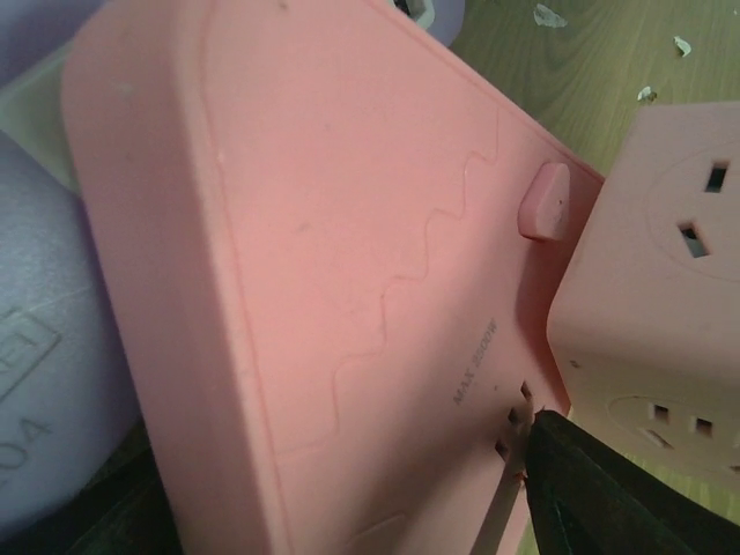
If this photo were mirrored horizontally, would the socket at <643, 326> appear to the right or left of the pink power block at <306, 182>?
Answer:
left
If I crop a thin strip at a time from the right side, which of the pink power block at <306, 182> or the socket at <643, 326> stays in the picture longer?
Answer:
the pink power block
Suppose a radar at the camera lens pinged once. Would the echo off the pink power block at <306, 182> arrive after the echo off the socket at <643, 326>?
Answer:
no
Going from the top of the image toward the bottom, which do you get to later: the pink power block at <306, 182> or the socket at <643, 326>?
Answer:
the socket
